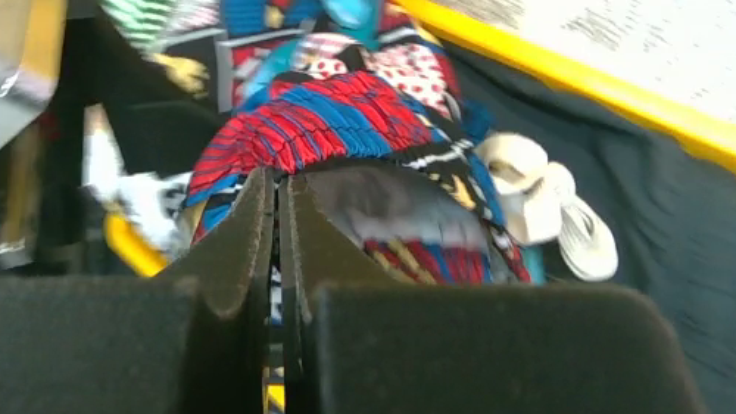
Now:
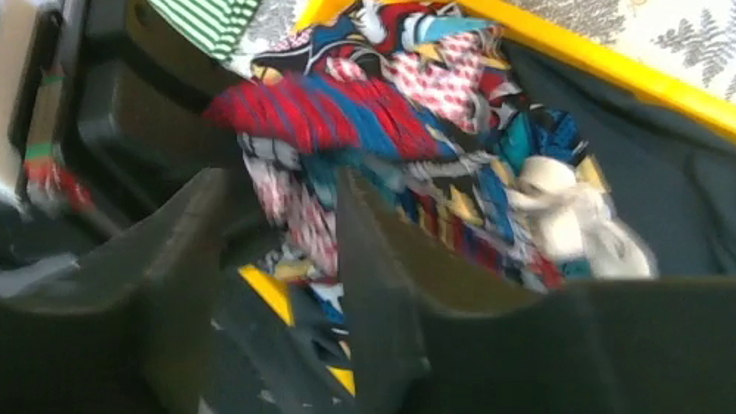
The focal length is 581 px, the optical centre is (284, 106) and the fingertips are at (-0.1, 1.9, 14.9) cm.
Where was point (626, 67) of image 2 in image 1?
[533, 53]
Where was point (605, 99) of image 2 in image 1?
[514, 87]
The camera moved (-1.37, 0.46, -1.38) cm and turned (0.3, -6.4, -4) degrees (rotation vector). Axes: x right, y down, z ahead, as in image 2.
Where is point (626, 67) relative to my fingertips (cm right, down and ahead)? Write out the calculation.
Same point in image 1: (533, 53)
Lens distortion: small
Corrected for the turn = (533, 53) rotated by (-0.3, 6.4, 4) degrees = (617, 74)
Disparity in x = 617 − 626 = -9 px, too small to triangulate
Depth by eye ≈ 29.4 cm
Right of the camera ≈ 17.5 cm
Down from the camera ≈ -2.0 cm
From the fingertips = (right, down, depth) − fingertips = (17.5, -2.0, 29.4) − (-0.1, 1.9, 14.9) = (17.6, -3.9, 14.5) cm
If I closed now, would that point be between the fingertips? no
